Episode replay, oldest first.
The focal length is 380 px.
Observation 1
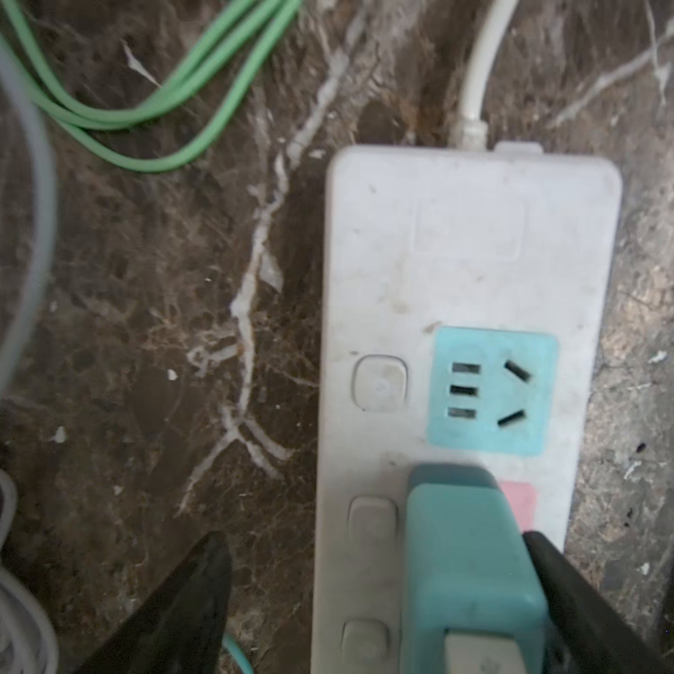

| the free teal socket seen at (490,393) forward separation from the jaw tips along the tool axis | 28 mm. |
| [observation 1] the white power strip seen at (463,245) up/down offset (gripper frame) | Up by 63 mm. |
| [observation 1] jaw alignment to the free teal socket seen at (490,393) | Right by 34 mm; up by 26 mm. |
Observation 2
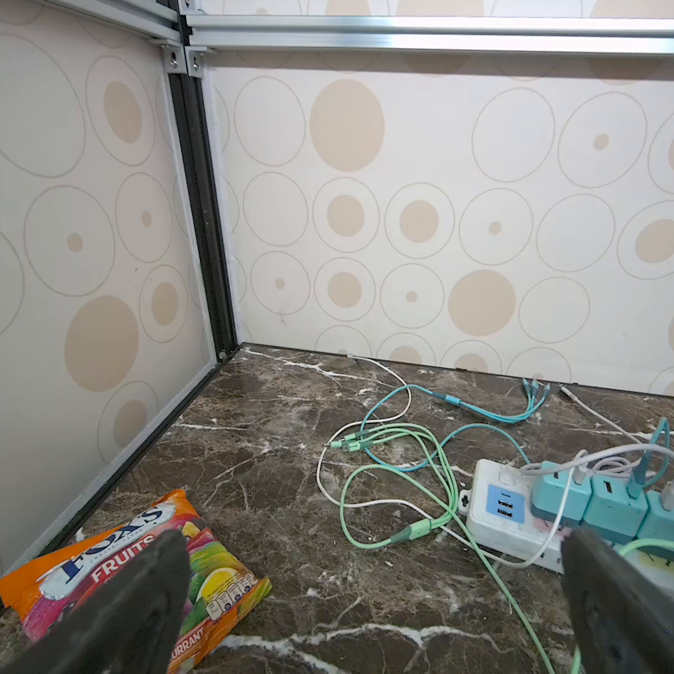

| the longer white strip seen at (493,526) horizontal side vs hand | Right. |
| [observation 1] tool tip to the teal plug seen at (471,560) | 28 mm. |
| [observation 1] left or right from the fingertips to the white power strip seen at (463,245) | Right. |
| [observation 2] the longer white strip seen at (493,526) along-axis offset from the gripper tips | 170 mm. |
